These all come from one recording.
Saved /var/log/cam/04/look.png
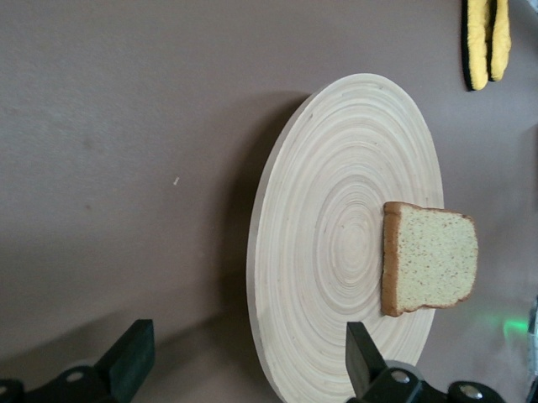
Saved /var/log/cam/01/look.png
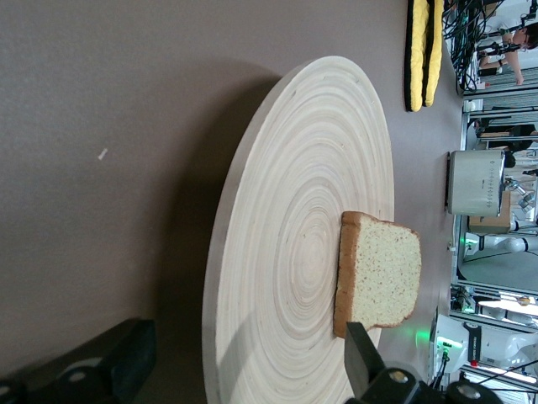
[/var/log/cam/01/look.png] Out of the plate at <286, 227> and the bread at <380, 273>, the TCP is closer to the plate.
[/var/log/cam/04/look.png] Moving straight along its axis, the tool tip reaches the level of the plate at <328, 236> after 12.2 centimetres.
